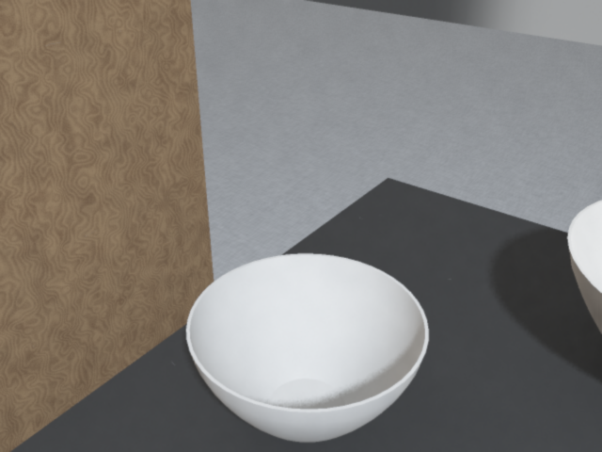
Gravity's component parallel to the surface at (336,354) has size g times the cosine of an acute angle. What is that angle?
39 deg

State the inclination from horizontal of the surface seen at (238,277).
79 deg

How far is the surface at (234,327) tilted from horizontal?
60 deg

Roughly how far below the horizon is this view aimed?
31 deg

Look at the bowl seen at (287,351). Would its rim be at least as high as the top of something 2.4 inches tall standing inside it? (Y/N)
Y

